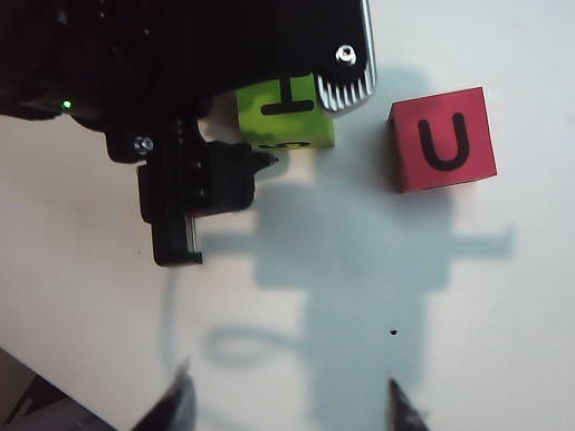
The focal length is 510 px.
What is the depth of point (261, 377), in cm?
33.3
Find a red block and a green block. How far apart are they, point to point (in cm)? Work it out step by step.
Red block: pixel (442, 135), depth ≈ 28.3 cm
Green block: pixel (280, 116), depth ≈ 29.1 cm
Gap in the image plane ≈ 9.2 cm
Depth gap = 29.1 - 28.3 = 0.8 cm
Distance = √(gap in the image plane² + depth gap²) = √(9.2² + 0.8²) = 9.2 cm
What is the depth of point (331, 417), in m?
0.330
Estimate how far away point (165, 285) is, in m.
0.339
